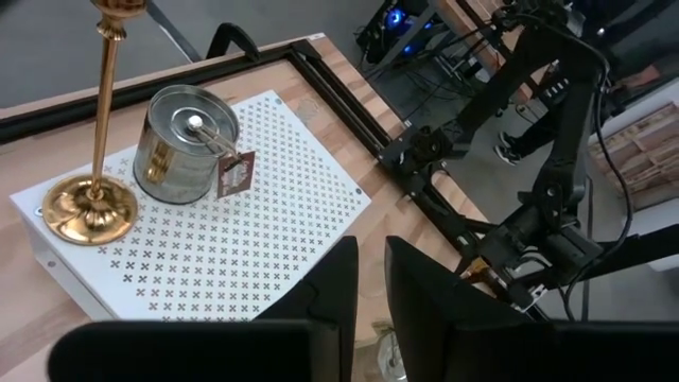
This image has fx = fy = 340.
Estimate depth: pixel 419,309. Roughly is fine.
Estimated at 7 centimetres.

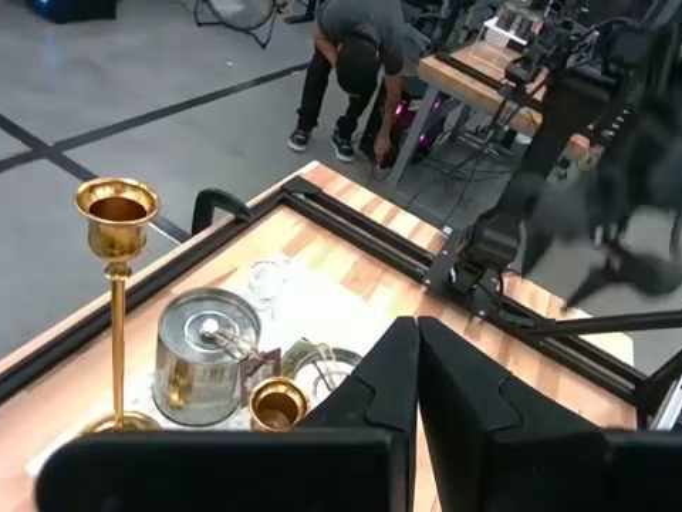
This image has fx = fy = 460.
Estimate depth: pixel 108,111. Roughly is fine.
Estimated at 253 centimetres.

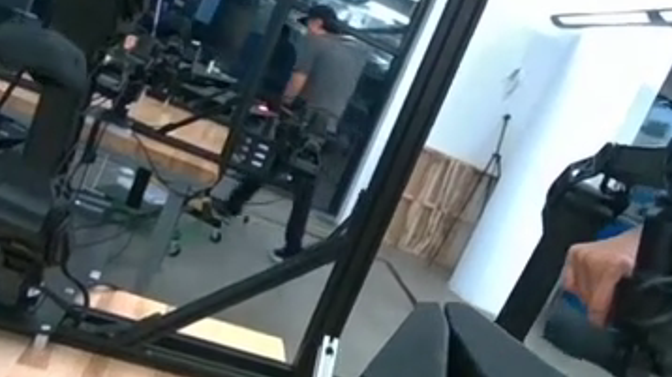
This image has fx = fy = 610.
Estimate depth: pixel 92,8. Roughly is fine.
Estimated at 64 centimetres.

